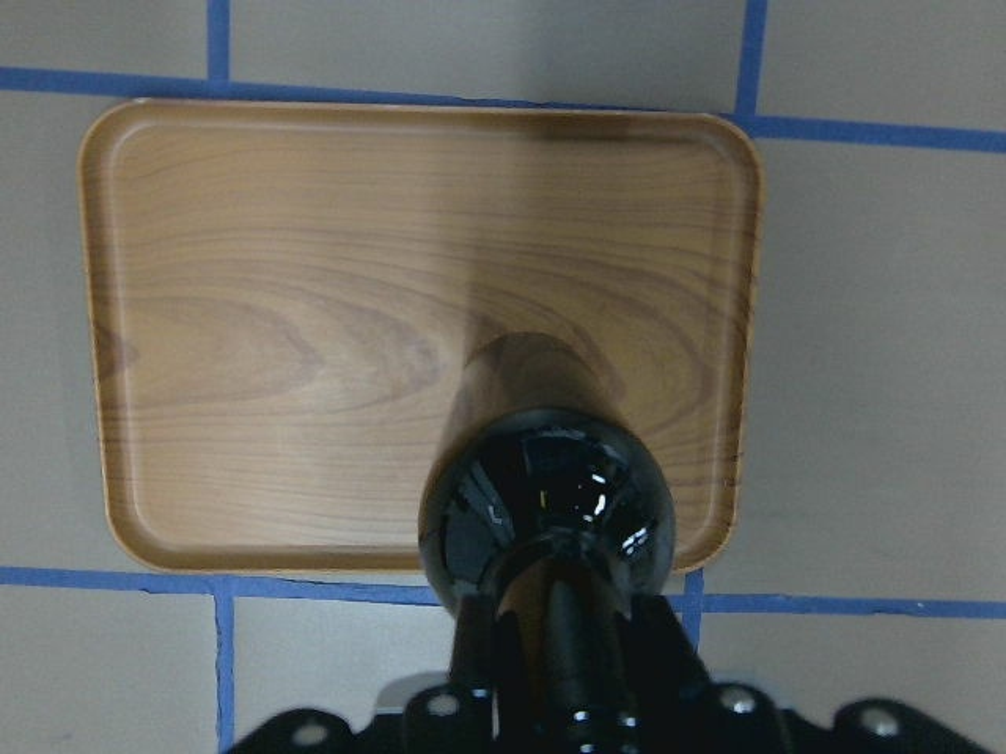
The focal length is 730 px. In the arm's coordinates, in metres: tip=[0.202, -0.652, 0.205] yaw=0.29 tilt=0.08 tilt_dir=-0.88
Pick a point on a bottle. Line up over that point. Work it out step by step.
Bottle: at (550, 511)
Going straight down, the gripper lands at: (520, 423)
Offset right in the image ~ -0.001 m
Offset up in the image ~ 0.022 m, after correcting for the viewing angle (in raw pixels, the point is below the landing spot)
Image right, in the arm's axes = (cos(yaw), sin(yaw)) = (cos(0.29), sin(0.29)) = (0.958, 0.286)
Image up, in the arm's axes = (-sin(yaw), cos(yaw)) = (-0.286, 0.958)
Move = offset right * image right + offset up * image up = -0.001 * (0.958, 0.286) + 0.022 * (-0.286, 0.958) = (-0.007, 0.021) m
Target = tip + move = (0.202, -0.652) + (-0.007, 0.021) = (0.195, -0.631) m
Distance to move = sqrt((-0.007)**2 + 0.021**2) = 0.022 m
Lined up before moving (within 0.02 m)? 0.022 >= 0.02, so no
